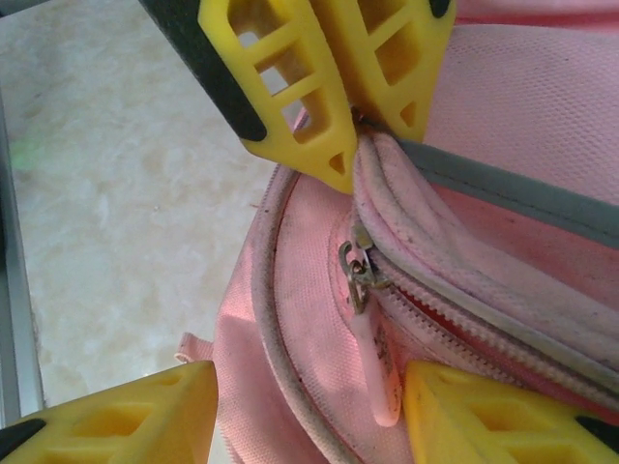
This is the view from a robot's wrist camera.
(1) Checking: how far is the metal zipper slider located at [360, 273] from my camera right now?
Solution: 0.078 m
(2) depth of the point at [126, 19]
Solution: 0.392 m
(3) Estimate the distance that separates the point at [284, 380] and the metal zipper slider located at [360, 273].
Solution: 0.039 m
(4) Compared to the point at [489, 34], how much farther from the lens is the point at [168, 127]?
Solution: 0.161 m
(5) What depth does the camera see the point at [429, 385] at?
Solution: 0.077 m
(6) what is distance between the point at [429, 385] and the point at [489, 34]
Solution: 0.122 m
